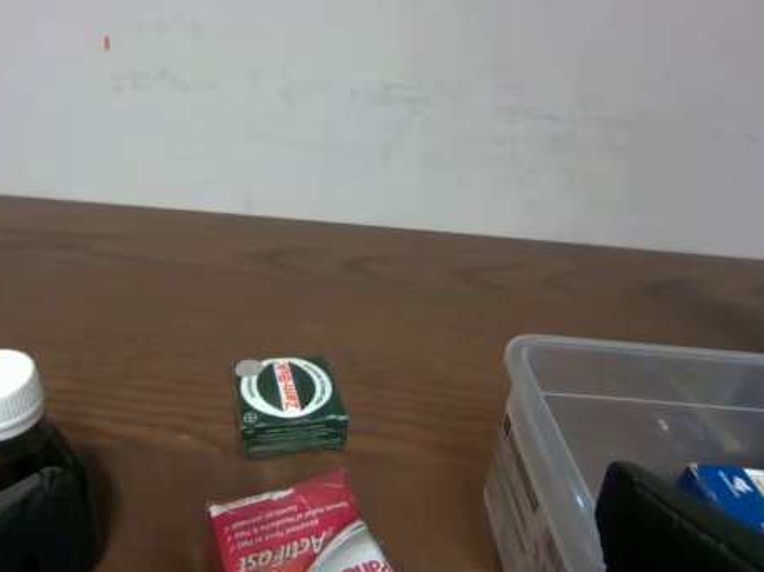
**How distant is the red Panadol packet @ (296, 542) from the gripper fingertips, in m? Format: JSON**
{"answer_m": 0.156}

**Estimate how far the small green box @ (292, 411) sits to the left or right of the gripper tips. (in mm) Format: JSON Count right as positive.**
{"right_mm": -20}

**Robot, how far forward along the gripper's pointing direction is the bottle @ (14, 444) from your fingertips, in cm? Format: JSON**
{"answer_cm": 8.3}

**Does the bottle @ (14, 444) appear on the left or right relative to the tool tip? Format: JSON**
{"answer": "left"}

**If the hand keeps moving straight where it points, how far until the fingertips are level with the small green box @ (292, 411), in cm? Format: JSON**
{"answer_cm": 18.7}

